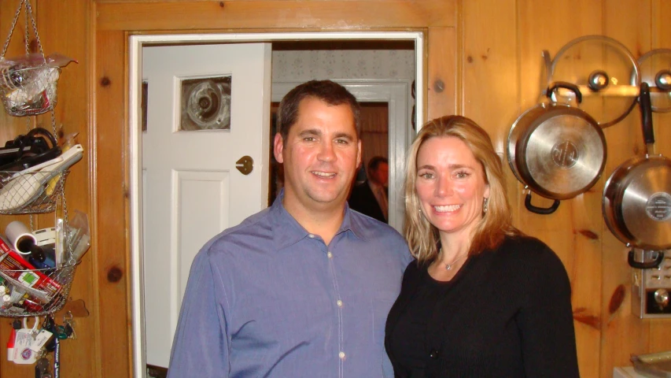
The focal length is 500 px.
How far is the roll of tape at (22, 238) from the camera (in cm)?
141.9
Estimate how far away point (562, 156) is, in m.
1.429
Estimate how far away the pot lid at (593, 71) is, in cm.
149.7
